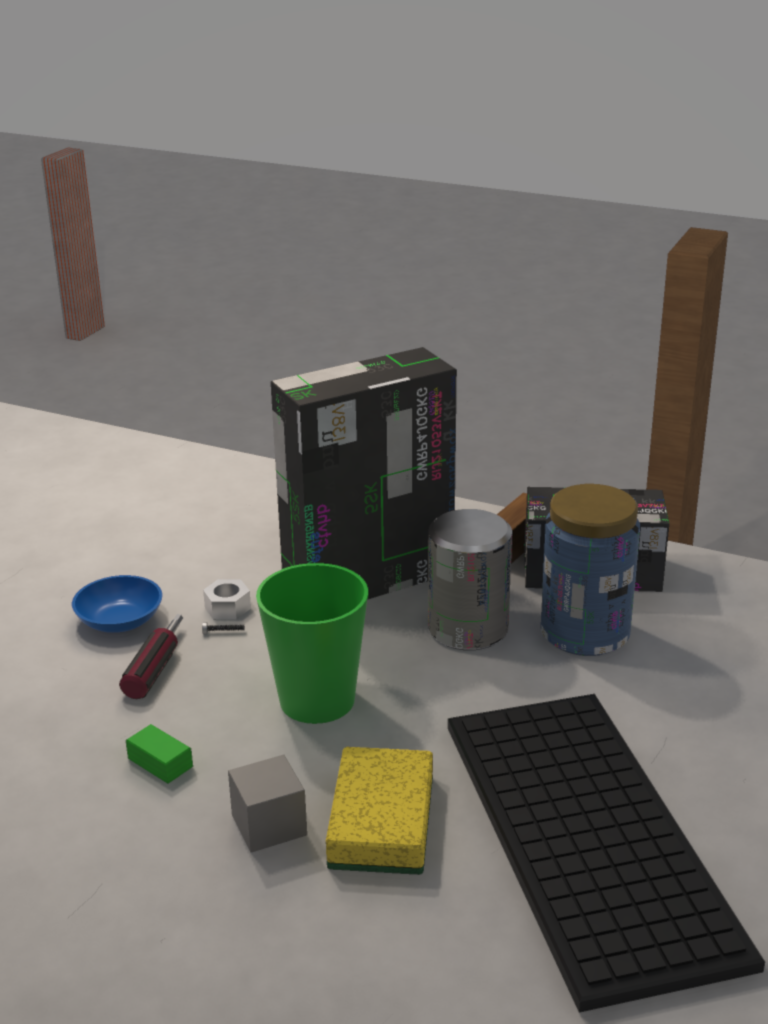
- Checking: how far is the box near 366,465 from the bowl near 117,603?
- around 0.28 metres
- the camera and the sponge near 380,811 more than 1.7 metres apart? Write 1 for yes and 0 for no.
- 0
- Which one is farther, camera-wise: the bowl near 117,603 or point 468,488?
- point 468,488
